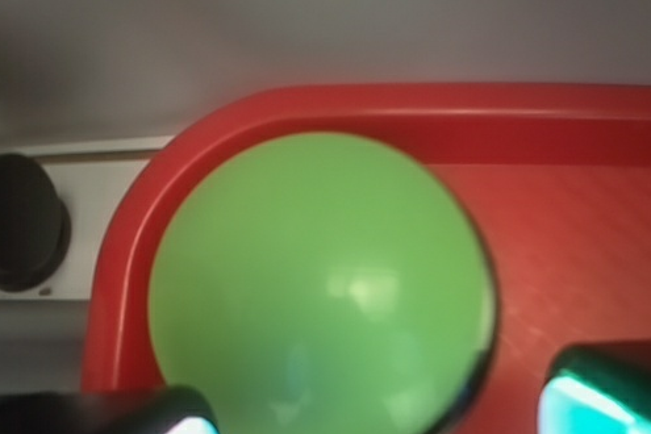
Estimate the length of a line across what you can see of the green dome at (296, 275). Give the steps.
True size ~ 7.2 cm
Opposite edges: (205, 178), (440, 427)
Apparent size = sqrt((440 - 205)**2 + (427 - 178)**2) = 342 px
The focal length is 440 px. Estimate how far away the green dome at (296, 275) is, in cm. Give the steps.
Depth = focal length * true size / apparent size = 440 * 7.2 / 342 = 9.3 cm
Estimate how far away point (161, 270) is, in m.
0.089
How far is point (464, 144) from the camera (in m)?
0.125
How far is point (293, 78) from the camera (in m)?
0.119
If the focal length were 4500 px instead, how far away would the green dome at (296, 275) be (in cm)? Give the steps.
Depth = focal length * true size / apparent size = 4500 * 7.2 / 342 = 94.7 cm
